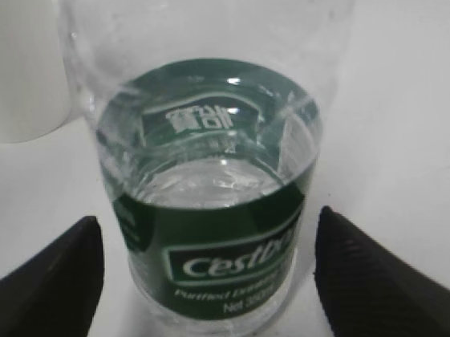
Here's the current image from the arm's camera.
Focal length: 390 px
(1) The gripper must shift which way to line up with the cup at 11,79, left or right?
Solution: Left
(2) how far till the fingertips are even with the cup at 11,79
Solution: 91 mm
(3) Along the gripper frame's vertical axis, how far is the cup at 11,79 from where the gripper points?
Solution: Up: 28 mm
